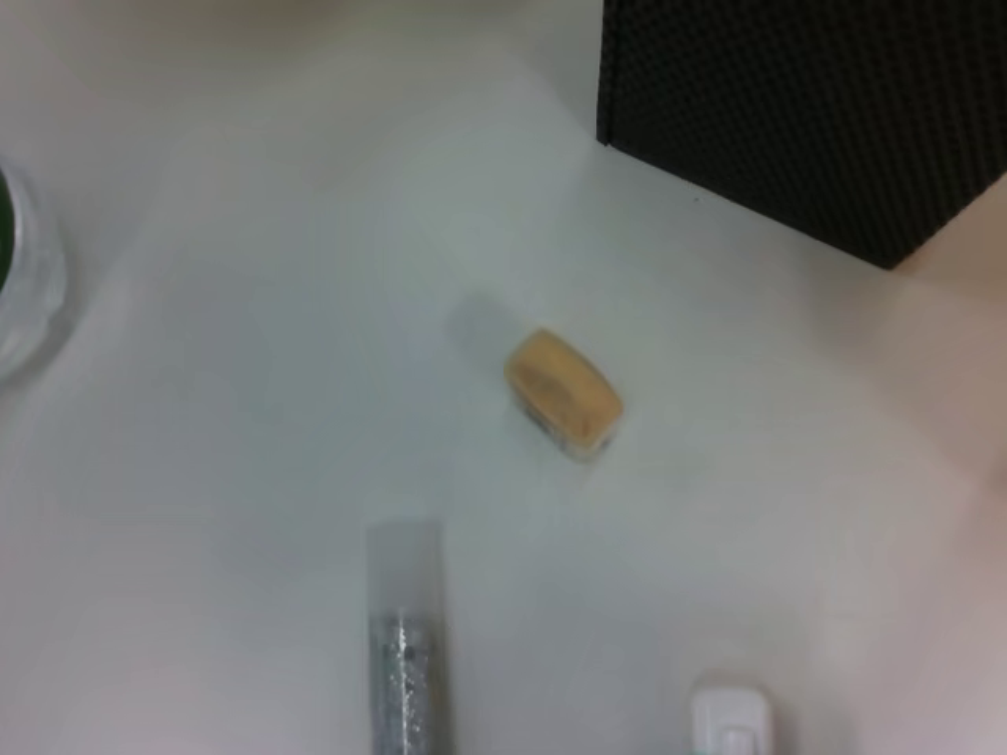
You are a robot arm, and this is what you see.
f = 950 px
The actual length of the eraser at pixel (562, 390) is close to 2.4 cm.
The true width of the eraser at pixel (562, 390) is 1.5 cm.
From where the picture was taken, the glitter tube at pixel (405, 645) is about 19.0 cm away.
From the viewpoint of this photo, the pen holder at pixel (803, 112) is 16.4 cm away.
